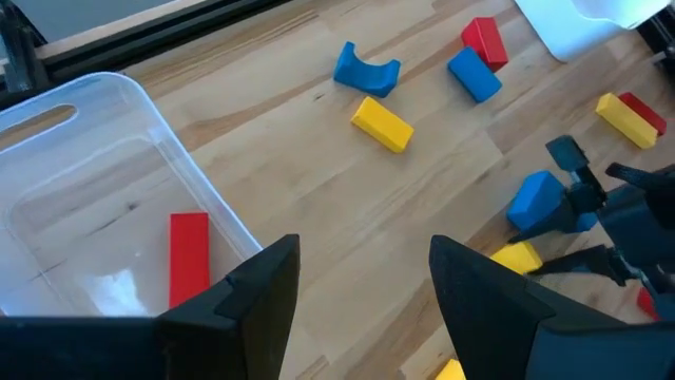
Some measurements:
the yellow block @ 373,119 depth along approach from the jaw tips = 26 cm.
